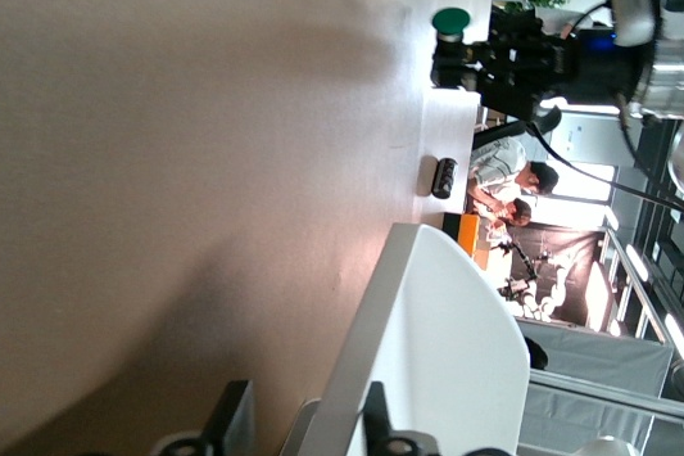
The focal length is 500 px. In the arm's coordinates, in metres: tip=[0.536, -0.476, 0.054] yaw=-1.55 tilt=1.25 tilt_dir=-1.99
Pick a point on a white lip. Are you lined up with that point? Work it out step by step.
White lip: pixel (347, 407)
Spot straight below the gripper: (158, 364)
Gap right in the picture ≈ -0.010 m (measured parallel to the ground, though from here the point appears right of the landing spot)
Gap up in the picture ≈ 0.018 m (measured parallel to the ground, though from here the point appears below the landing spot)
Picture right, in the arm's axes = (cos(yaw), sin(yaw)) = (cos(-1.55), sin(-1.55)) = (0.021, -1.000)
Picture up, in the arm's axes = (-sin(yaw), cos(yaw)) = (1.000, 0.021)
Move = gap right × picture right + gap up × picture up = -0.010 × (0.021, -1.000) + 0.018 × (1.000, 0.021) = (0.018, 0.010) m
Goal = tip + move = (0.536, -0.476) + (0.018, 0.010) = (0.554, -0.466) m
Length of the move = √(0.018² + 0.010²) = 0.021 m
Lined up (within 0.02 m)? 0.021 ≥ 0.02, so no
